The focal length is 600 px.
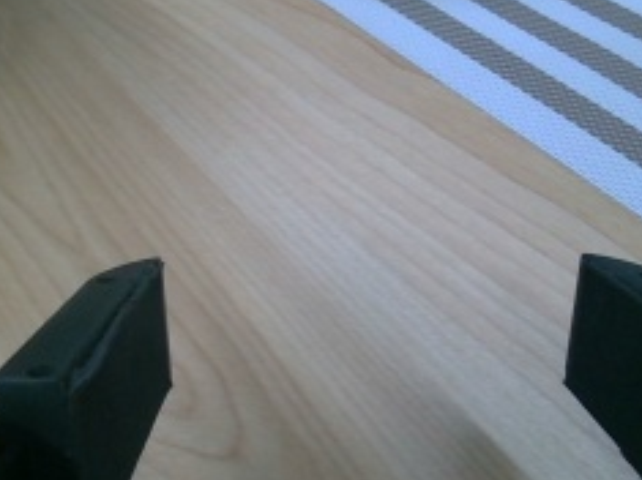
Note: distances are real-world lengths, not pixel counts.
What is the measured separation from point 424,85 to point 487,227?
0.174 feet

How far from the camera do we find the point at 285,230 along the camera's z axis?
151 millimetres

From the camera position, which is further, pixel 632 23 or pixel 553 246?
pixel 632 23

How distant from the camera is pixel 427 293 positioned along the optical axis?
0.140m

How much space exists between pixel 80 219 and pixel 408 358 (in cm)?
9.1

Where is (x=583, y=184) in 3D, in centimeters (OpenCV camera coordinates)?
(6.9, -1.5, 15.6)

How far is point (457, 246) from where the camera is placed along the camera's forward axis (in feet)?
0.481

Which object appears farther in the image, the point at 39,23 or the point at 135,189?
the point at 39,23

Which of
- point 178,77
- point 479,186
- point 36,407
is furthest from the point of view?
point 178,77

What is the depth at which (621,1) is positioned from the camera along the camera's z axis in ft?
0.650

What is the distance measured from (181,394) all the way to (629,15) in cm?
18.2

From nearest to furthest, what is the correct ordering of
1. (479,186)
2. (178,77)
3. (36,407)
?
(36,407) → (479,186) → (178,77)

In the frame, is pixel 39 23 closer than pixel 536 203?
No

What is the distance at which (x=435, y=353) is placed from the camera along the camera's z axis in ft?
0.431

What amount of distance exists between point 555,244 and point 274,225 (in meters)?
0.070

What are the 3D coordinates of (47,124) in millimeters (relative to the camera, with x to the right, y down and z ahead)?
(-80, -34, 174)

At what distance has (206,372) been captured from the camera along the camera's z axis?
130 millimetres

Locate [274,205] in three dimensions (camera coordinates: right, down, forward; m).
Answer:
(-0.012, -0.009, 0.155)

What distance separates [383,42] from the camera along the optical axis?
7.48 inches

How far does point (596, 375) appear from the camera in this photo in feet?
0.293

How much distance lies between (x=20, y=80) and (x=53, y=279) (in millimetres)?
78

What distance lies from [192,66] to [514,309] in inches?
4.75

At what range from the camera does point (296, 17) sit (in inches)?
7.81
